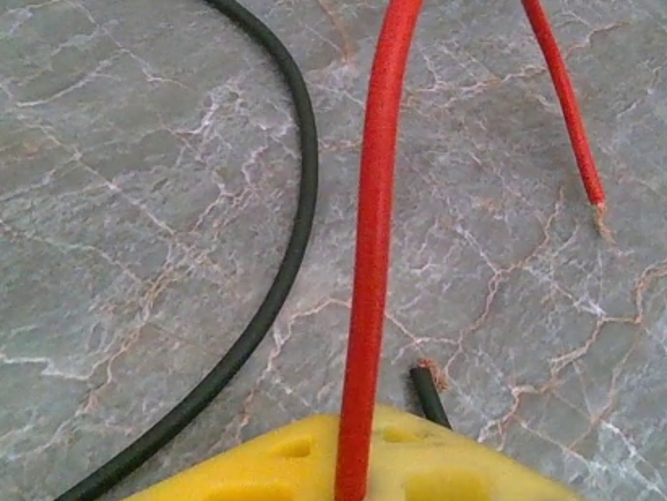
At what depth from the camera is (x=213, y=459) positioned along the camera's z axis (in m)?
0.078

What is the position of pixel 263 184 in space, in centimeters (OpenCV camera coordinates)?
(-1.3, -1.2, 11.9)

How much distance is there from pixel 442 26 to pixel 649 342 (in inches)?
3.26

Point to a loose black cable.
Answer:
(297,239)

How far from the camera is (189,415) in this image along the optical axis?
98mm

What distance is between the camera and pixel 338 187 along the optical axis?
0.402ft

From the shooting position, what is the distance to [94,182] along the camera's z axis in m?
0.111

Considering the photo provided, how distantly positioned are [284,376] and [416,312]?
0.088 ft

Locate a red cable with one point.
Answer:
[382,140]

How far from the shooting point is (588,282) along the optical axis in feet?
0.422

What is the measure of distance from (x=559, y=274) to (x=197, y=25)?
8.9cm

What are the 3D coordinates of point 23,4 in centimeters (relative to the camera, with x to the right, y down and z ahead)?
(-6.0, -4.8, 12.1)

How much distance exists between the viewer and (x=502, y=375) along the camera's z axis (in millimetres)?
116

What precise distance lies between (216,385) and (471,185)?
65mm

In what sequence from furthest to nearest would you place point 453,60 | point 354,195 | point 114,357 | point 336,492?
point 453,60 → point 354,195 → point 114,357 → point 336,492

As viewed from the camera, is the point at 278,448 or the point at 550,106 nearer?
the point at 278,448

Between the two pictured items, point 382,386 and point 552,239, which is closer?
point 382,386

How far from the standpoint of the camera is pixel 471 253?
0.408ft

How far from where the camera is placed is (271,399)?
104 mm
